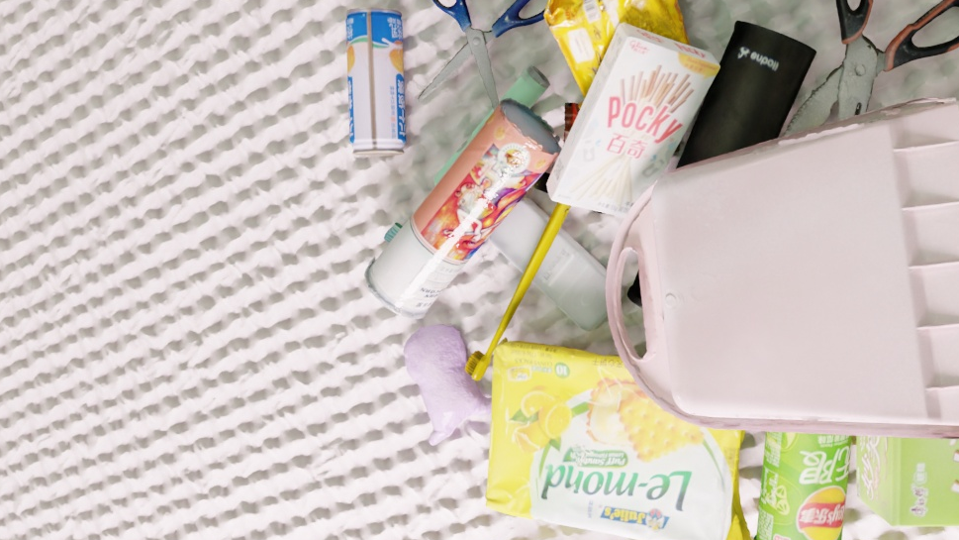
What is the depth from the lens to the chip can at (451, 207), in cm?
81.8
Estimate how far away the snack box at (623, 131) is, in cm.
74.5
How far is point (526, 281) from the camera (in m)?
0.815
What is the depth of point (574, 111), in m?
0.780
